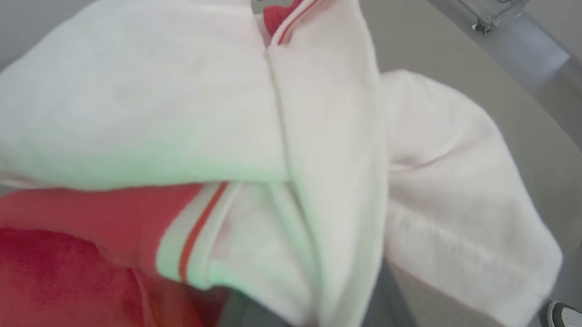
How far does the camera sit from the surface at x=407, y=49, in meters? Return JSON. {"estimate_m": 0.424}
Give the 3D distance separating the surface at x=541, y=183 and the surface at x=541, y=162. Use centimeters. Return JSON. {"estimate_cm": 3.5}
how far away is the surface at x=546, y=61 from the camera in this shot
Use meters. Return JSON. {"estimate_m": 1.123}
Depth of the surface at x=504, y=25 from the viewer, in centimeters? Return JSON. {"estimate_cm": 121.2}
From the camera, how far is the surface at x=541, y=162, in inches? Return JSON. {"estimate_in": 15.0}
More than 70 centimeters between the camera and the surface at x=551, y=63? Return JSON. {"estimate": true}
